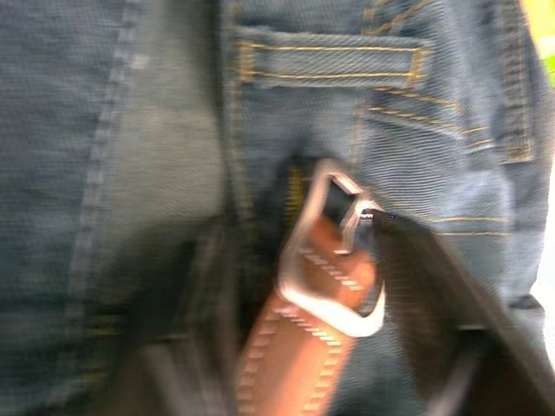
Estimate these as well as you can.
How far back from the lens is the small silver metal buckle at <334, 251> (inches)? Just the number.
3.8
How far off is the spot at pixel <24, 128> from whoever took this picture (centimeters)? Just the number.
7.3
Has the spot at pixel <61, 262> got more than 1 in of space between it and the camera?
Yep
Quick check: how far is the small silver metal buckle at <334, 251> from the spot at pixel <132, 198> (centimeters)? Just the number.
5.6
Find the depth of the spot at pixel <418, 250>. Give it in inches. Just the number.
3.0
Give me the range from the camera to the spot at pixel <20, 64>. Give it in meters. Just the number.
0.073
